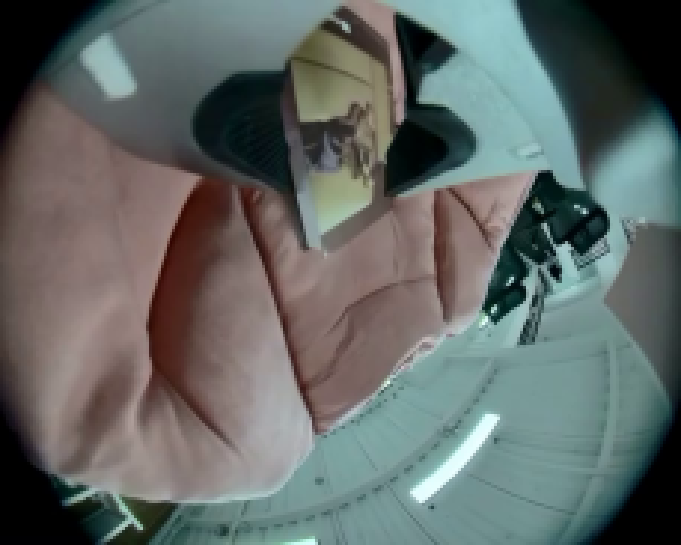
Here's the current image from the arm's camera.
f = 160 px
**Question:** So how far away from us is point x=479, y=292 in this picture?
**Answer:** 33.3 centimeters

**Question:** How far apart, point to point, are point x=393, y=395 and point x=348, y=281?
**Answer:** 470.8 centimeters

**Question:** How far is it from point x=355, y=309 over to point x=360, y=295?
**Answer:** 2.3 centimeters

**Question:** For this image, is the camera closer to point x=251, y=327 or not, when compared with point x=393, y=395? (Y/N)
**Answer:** Y

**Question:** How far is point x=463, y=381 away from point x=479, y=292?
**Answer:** 367.0 centimeters

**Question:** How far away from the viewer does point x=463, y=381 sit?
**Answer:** 237.7 centimeters

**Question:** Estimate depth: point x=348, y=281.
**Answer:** 22.9 centimeters

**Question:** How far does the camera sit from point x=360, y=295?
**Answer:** 25.0 centimeters

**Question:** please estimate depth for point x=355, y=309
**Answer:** 24.3 centimeters

